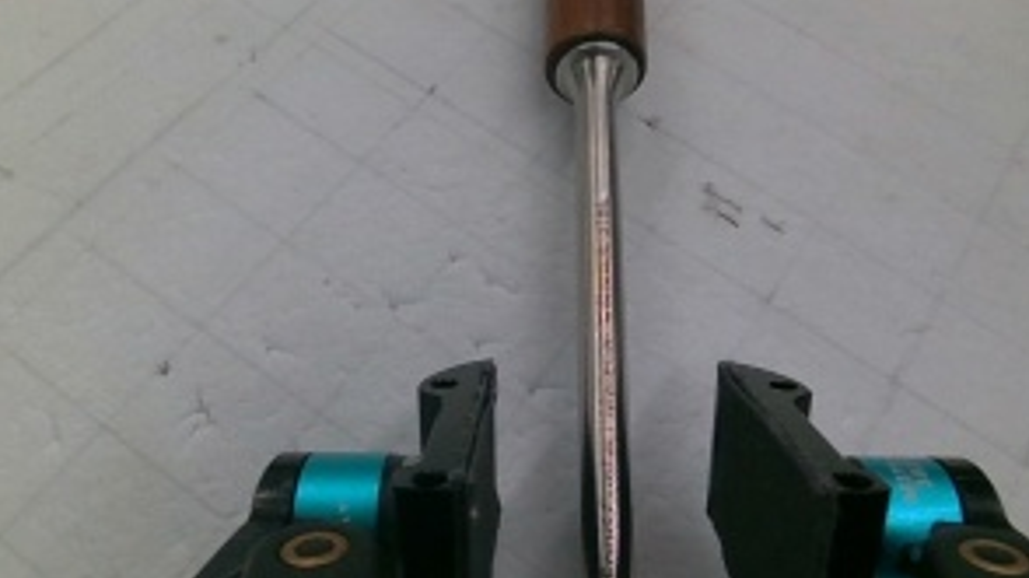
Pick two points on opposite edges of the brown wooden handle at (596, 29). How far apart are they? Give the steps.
Real size: about 1.4 cm
Edges: (547, 29), (642, 29)
Apparent size = 642 - 547 = 95 px
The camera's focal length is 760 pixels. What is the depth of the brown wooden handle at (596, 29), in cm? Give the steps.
Distance = focal length * real size / apparent size = 760 * 1.4 / 95 = 11.2 cm
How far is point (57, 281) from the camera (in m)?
0.119
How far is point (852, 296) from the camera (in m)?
0.130
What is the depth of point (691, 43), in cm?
14.7
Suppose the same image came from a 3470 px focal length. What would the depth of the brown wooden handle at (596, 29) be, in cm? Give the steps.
Distance = focal length * real size / apparent size = 3470 * 1.4 / 95 = 51.1 cm
